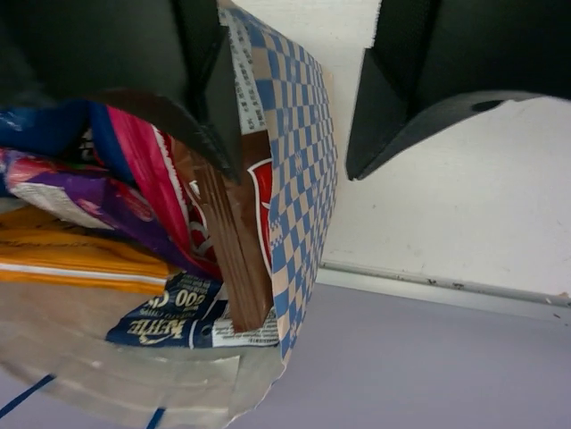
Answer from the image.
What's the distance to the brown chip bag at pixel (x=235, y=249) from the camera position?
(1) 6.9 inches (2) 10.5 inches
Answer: 1
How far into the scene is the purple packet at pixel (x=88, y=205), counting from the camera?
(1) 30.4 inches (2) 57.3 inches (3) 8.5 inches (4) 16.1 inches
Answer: 3
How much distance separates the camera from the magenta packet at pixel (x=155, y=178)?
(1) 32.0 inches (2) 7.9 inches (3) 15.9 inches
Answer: 2
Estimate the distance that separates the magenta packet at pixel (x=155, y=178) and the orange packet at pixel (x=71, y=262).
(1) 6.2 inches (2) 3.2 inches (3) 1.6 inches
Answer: 2
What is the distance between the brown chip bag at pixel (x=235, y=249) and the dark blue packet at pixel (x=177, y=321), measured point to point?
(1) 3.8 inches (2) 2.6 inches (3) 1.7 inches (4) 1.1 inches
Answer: 1
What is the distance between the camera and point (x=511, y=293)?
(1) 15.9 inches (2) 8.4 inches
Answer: 1
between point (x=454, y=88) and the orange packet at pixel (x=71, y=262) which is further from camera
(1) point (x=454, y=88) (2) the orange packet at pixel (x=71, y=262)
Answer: 2
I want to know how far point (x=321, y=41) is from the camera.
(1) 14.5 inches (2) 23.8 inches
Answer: 1
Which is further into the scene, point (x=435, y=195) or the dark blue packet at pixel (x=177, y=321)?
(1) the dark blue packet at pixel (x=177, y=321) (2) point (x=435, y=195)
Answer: 2
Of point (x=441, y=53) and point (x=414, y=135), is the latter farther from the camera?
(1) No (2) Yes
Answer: 2
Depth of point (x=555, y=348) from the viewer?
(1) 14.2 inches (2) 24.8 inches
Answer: 1
